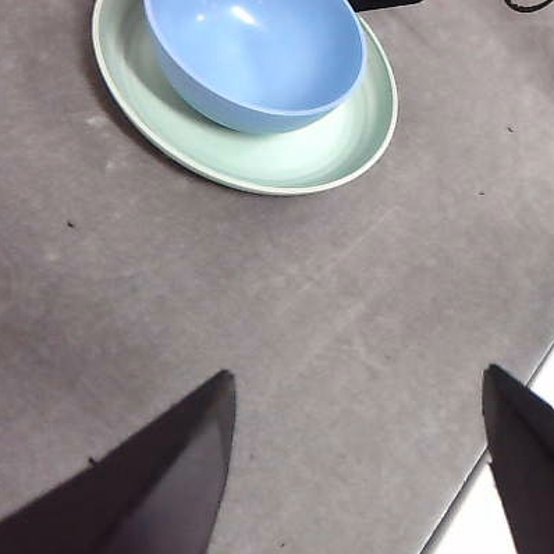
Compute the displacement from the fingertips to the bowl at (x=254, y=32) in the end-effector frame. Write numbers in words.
Left by eight centimetres, up by five centimetres, forward by thirty-six centimetres.
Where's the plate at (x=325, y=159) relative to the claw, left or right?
Left.
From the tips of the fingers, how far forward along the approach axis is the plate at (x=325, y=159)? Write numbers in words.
Thirty-one centimetres.
